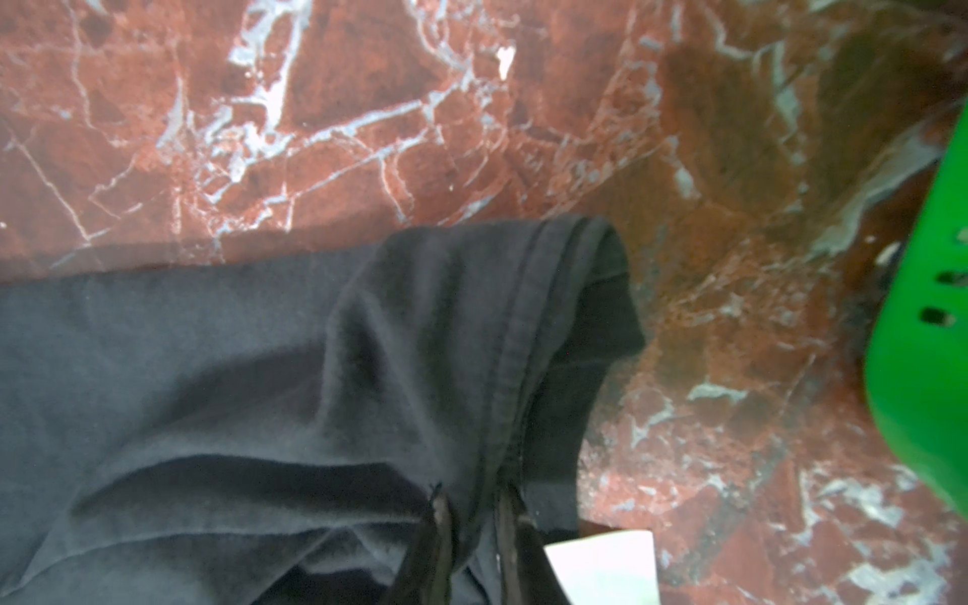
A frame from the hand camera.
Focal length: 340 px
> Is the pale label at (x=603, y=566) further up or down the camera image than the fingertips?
The pale label at (x=603, y=566) is further down in the camera image.
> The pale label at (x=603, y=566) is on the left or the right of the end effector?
Right for the pale label at (x=603, y=566).
